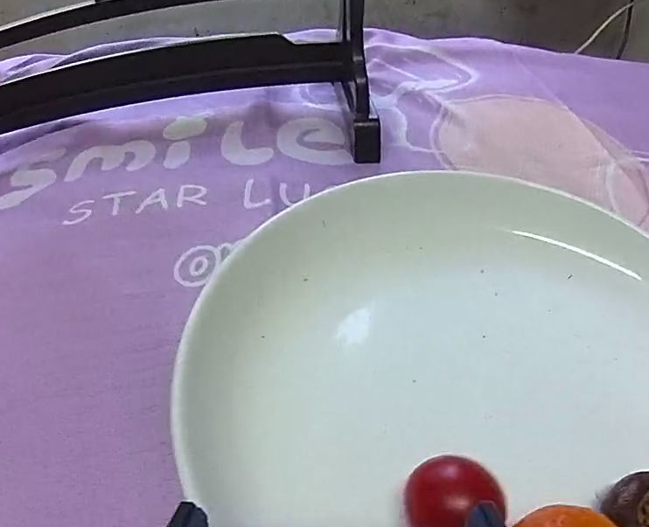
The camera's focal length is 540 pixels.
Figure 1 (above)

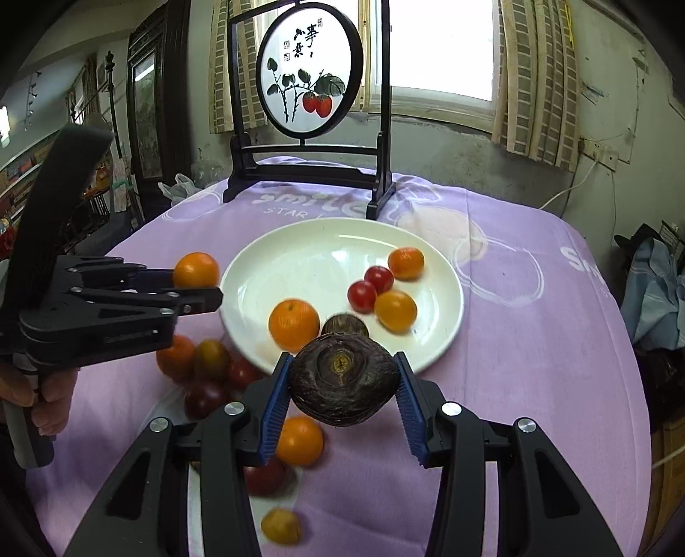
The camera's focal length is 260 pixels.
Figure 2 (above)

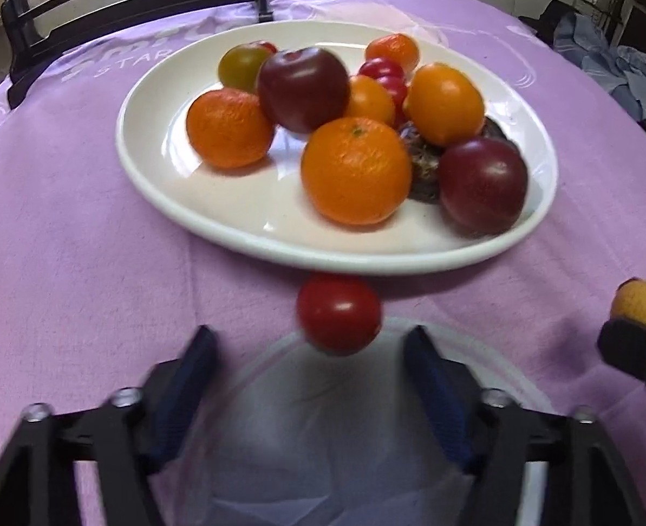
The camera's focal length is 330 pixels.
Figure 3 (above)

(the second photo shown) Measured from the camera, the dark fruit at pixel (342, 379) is 3.8 inches away.
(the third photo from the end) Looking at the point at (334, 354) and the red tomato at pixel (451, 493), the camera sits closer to the red tomato at pixel (451, 493).
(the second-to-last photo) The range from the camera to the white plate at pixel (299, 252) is 13.5 inches.
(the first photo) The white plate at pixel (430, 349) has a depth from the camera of 8.5 inches.
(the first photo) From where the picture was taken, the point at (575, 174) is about 12.6 inches away.
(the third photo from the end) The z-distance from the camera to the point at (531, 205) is 10.4 inches.
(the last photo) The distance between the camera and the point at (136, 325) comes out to 4.7 inches.
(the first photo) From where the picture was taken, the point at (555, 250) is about 10.1 inches away.
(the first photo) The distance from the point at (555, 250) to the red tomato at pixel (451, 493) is 6.2 inches.
